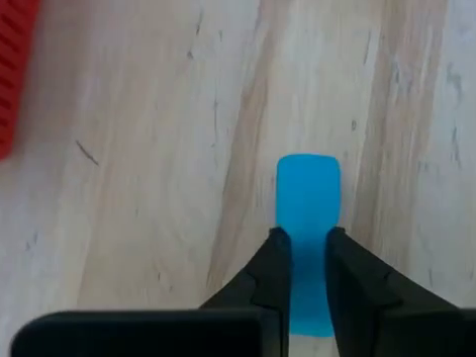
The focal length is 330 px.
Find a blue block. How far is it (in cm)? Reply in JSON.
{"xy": [307, 192], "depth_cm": 10.8}
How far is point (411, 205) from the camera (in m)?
0.118
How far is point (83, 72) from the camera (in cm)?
13.2
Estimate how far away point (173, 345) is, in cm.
3.7
